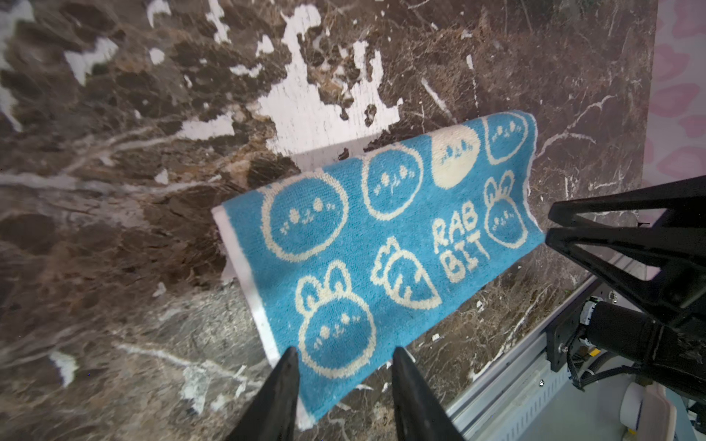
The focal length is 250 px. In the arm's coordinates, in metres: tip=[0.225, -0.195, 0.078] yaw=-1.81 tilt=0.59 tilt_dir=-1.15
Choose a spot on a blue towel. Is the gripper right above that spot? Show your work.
Blue towel: pixel (364, 245)
Going straight down, the gripper lands at: (294, 303)
Gap right in the image ≈ 0.047 m
Gap up in the image ≈ 0.027 m
Image right, in the arm's axes = (cos(yaw), sin(yaw)) = (cos(-1.81), sin(-1.81)) = (-0.237, -0.972)
Image up, in the arm's axes = (-sin(yaw), cos(yaw)) = (0.972, -0.237)
Move = gap right · image right + gap up · image up = 0.047 · (-0.237, -0.972) + 0.027 · (0.972, -0.237) = (0.015, -0.052) m
New position = tip + move = (0.225, -0.195) + (0.015, -0.052) = (0.240, -0.247) m
Length of the move = √(0.015² + (-0.052)²) = 0.054 m
Lined up (within 0.02 m)? 0.054 ≥ 0.02, so no
